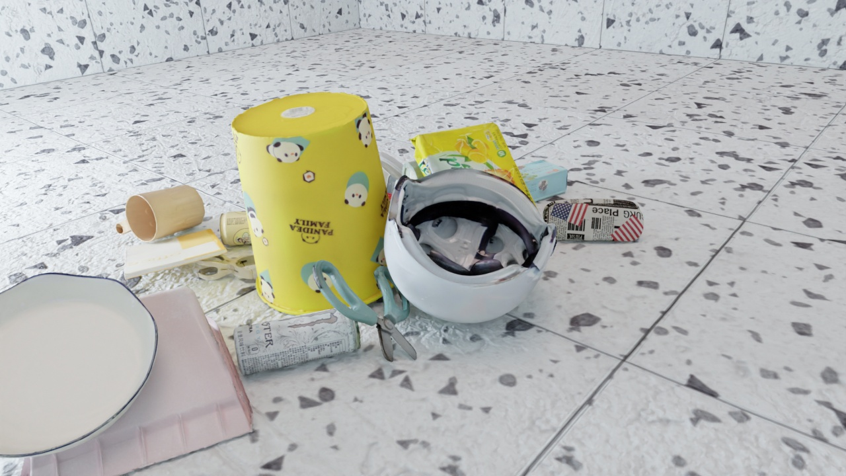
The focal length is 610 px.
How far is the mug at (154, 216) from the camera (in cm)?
108.0
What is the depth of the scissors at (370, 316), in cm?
75.8
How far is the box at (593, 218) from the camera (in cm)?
102.0
